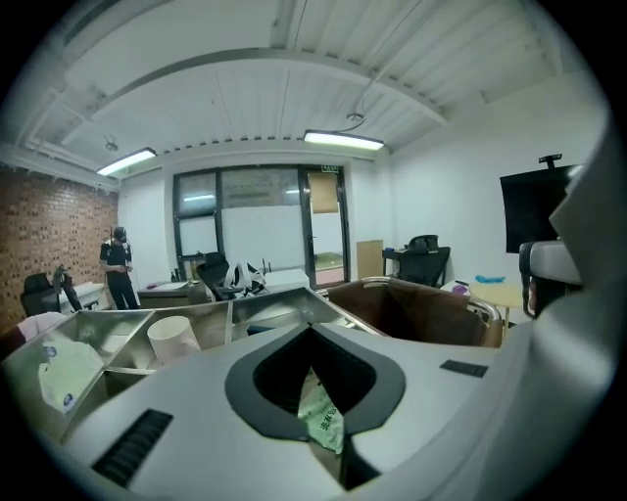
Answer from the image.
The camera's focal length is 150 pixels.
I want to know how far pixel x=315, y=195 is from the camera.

around 3.04 meters

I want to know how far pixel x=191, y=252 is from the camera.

around 2.35 meters

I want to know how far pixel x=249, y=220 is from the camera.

around 2.69 meters

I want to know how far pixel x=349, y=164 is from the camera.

around 3.00 meters

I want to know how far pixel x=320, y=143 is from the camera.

around 2.61 meters

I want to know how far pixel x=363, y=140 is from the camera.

around 1.94 meters

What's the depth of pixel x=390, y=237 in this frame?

around 3.15 meters

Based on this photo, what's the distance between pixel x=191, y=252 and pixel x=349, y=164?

around 3.73 meters

